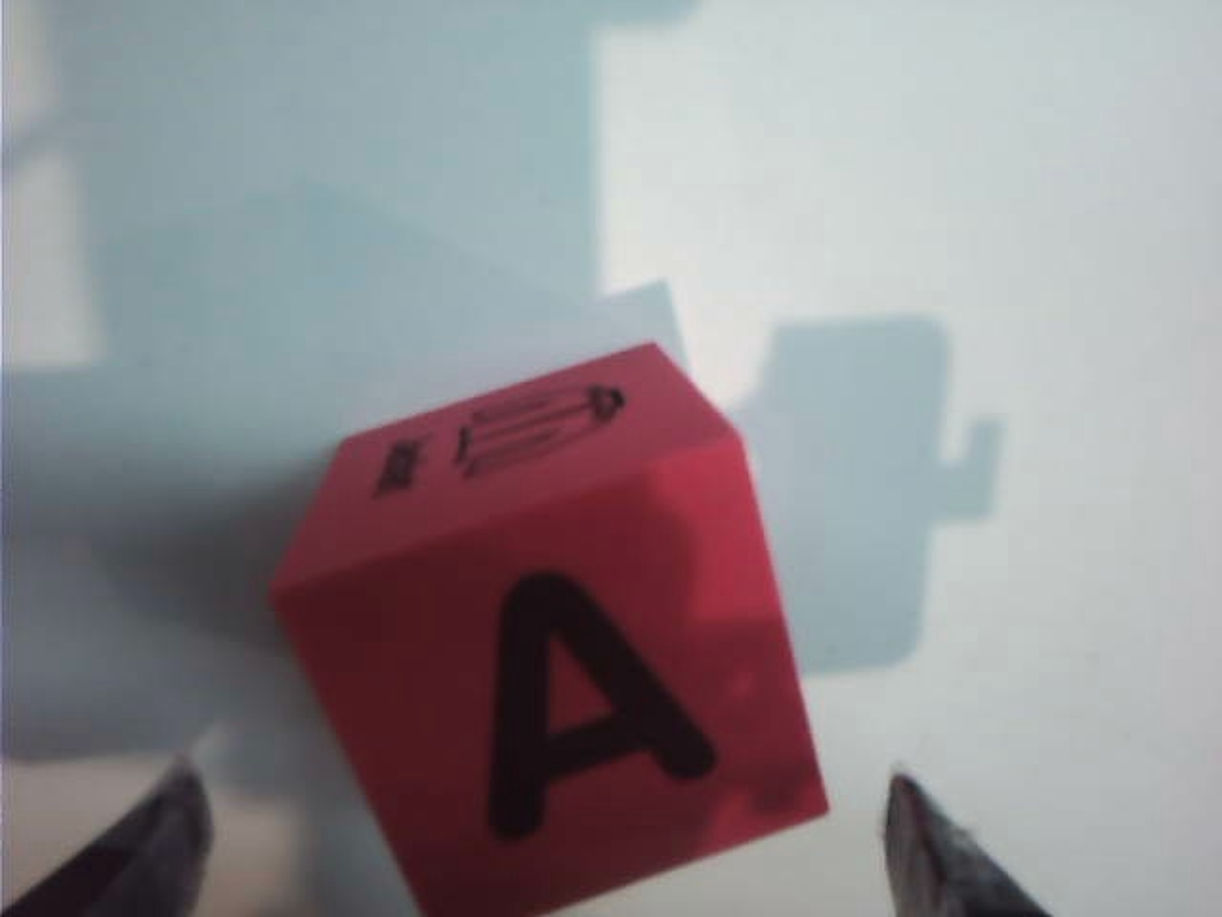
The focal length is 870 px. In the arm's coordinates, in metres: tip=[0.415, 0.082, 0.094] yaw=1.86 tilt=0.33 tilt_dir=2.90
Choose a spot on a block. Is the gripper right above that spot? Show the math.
Block: at (527, 602)
Spot straight below the gripper: (539, 780)
Error right in the picture ≈ -0.001 m
Error up in the picture ≈ 0.022 m
Picture right, in the arm's axes = (cos(yaw), sin(yaw)) = (cos(1.86), sin(1.86)) = (-0.285, 0.958)
Picture up, in the arm's axes = (-sin(yaw), cos(yaw)) = (-0.958, -0.285)
Move = error right × picture right + error up × picture up = -0.001 × (-0.285, 0.958) + 0.022 × (-0.958, -0.285) = (-0.021, -0.007) m
Goal = tip + move = (0.415, 0.082) + (-0.021, -0.007) = (0.394, 0.075) m
Distance to move = √((-0.021)² + (-0.007)²) = 0.022 m
Lined up (within 0.02 m)? 0.022 ≥ 0.02, so no
